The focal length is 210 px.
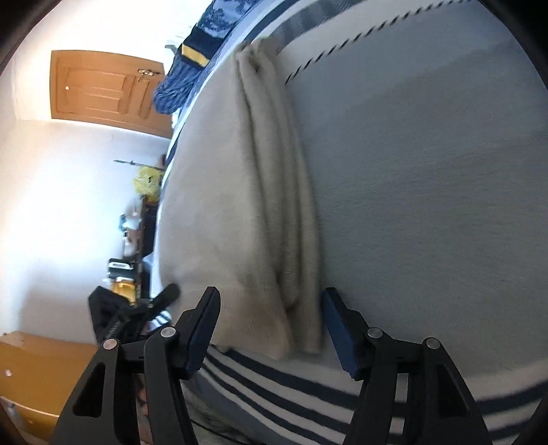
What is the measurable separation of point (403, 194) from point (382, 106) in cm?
5.5

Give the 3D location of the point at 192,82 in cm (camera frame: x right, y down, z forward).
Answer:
(-34.3, -67.9, 70.0)

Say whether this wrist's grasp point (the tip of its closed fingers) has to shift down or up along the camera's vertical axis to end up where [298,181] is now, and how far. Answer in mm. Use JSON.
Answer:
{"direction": "up", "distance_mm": 70}

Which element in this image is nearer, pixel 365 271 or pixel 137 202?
pixel 365 271

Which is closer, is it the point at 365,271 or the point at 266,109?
the point at 365,271

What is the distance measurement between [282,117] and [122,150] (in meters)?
2.458

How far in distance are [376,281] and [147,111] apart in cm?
248.5

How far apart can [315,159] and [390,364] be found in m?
0.118

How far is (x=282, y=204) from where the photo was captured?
0.119m

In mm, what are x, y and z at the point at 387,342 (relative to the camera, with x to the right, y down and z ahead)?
(44, 39, 62)

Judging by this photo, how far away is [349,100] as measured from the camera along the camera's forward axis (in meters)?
0.108

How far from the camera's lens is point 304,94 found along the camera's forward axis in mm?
140

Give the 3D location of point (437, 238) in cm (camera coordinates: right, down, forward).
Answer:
(7.0, 0.1, 6.8)

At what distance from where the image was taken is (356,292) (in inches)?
3.76

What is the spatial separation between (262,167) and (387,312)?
105mm

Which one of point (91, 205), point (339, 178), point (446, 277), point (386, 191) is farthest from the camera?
point (91, 205)

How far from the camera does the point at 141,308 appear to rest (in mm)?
191

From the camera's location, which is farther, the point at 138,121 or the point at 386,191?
the point at 138,121

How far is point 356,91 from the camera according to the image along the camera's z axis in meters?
0.103

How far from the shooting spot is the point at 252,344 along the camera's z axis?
4.69 inches

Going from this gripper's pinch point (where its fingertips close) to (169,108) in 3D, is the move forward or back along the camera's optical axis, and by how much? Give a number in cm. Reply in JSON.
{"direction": "forward", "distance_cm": 68.2}

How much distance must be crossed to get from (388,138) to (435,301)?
3.19 inches

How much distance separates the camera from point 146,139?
1.989 meters

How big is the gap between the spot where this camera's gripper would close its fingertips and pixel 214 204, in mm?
75

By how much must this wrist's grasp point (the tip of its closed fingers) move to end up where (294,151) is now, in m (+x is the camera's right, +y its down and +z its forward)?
(0.015, -0.092, 0.002)

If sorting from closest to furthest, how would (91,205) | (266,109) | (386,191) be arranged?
(386,191), (266,109), (91,205)

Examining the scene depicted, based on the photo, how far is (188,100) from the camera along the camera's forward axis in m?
0.689
